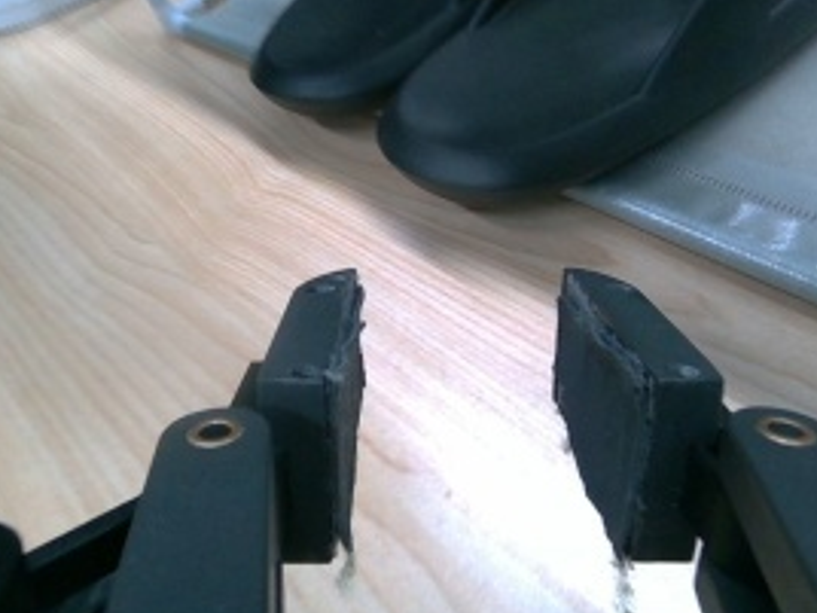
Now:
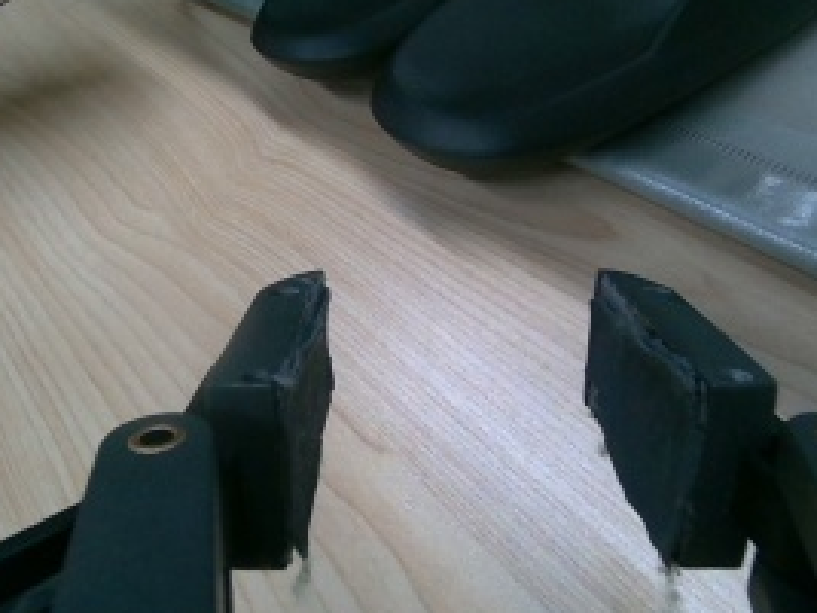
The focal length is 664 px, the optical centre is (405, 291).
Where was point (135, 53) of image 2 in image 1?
[121, 89]
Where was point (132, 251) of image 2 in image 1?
[133, 284]
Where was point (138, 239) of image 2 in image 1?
[139, 272]
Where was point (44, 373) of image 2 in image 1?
[48, 407]
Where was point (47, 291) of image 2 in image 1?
[45, 325]
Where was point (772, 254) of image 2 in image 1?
[758, 277]
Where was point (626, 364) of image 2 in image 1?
on the gripper
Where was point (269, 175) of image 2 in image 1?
[270, 208]
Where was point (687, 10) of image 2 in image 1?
[672, 56]
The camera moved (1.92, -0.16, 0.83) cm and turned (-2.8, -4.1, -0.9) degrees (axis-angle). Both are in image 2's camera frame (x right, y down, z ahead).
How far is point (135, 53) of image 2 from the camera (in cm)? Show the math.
Same point in image 1: (121, 89)
Lens distortion: small
With the camera's turn undone = (121, 89) rotated by (2.8, 4.1, 0.9) degrees = (175, 55)
Disparity in x = 175 - 135 = 40 px
Pixels from centre = 175 - 405 = -230 px
Depth = (focal length * move right - pixels from centre * move ahead) / disparity = (664 * 1.92 - (-230) * 0.83) / 40 = (1274.88 - (-190.9)) / 40 = 1465.78 / 40 = 36.6 cm
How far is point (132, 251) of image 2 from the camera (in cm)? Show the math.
Same point in image 1: (133, 284)
Lens distortion: small
With the camera's turn undone = (133, 284) rotated by (2.8, 4.1, 0.9) degrees = (187, 248)
Disparity in x = 187 - 132 = 55 px
Pixels from centre = 187 - 405 = -218 px
Depth = (focal length * move right - pixels from centre * move ahead) / disparity = (664 * 1.92 - (-218) * 0.83) / 55 = (1274.88 - (-180.94)) / 55 = 1455.82 / 55 = 26.5 cm
